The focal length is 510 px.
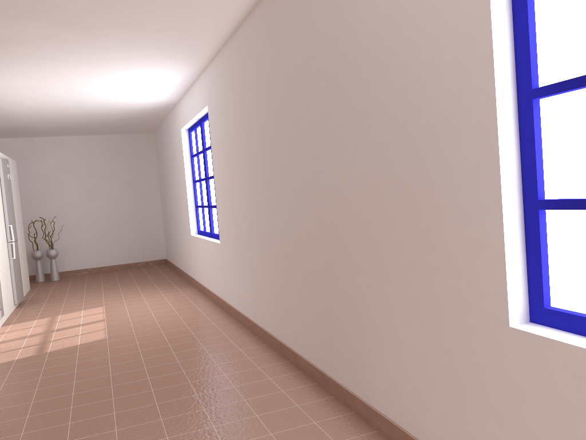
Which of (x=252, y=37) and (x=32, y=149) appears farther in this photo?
(x=32, y=149)

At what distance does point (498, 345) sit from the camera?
166 cm

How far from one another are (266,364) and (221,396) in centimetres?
57

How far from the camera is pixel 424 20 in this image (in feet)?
6.06

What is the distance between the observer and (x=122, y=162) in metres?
9.40

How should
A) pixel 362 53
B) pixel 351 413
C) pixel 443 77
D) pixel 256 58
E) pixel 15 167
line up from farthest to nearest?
pixel 15 167, pixel 256 58, pixel 351 413, pixel 362 53, pixel 443 77

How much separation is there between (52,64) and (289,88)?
8.67 feet

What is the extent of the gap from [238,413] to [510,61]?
7.21ft

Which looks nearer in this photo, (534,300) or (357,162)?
(534,300)

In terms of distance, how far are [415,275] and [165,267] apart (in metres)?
7.69

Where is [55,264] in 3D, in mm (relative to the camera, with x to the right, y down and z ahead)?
(-4068, 759, 8681)

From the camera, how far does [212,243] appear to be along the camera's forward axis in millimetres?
5658

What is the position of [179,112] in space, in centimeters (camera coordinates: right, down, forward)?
(-153, -144, 683)

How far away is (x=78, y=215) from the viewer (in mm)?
9155

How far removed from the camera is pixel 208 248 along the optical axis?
5.93 metres

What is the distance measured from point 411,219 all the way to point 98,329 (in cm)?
392

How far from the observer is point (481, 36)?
62.8 inches

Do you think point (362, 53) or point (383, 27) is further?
point (362, 53)

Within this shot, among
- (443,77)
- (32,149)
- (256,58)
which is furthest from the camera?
(32,149)

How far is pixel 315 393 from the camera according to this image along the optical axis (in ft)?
9.79

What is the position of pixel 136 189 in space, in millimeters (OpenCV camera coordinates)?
(-2933, -563, 9511)

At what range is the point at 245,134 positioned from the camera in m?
4.09

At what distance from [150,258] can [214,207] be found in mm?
4316
